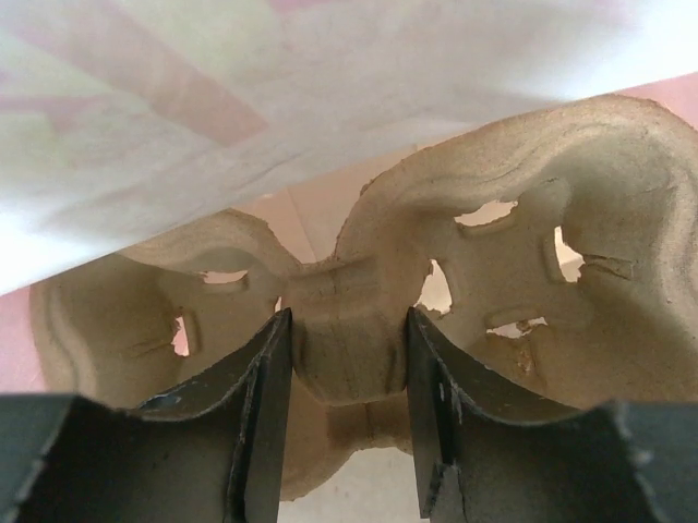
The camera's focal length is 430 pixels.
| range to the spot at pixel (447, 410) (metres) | 0.069 |
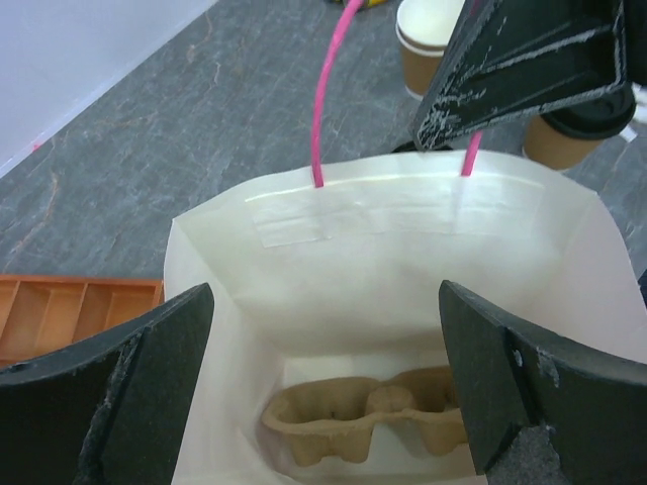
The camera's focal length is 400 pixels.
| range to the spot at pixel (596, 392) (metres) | 0.062 |
